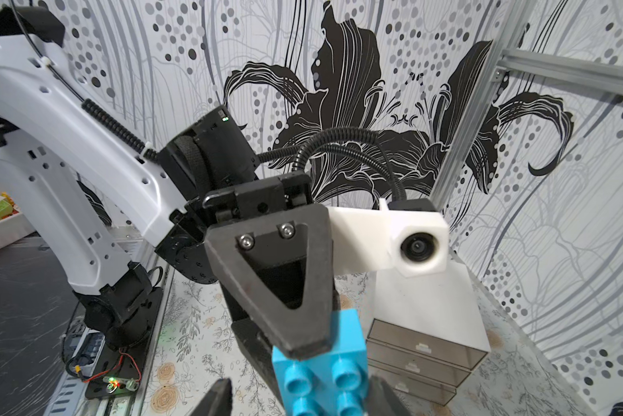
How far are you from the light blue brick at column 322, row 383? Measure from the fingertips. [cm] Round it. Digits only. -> 1
